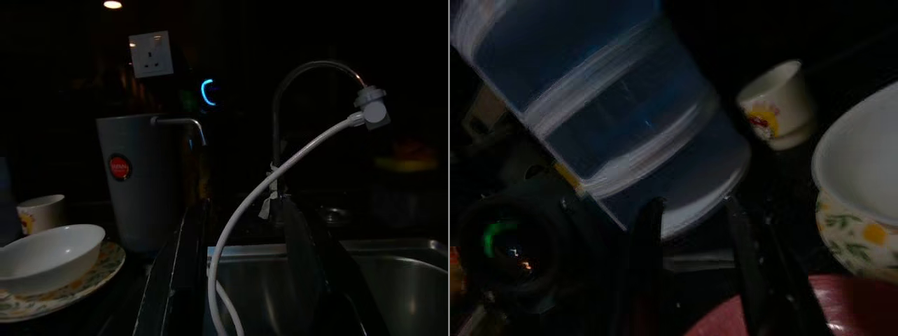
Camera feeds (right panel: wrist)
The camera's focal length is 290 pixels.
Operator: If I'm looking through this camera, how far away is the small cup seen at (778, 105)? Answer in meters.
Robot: ~0.335 m
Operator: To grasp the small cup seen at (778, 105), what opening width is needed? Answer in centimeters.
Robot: ~7.7 cm
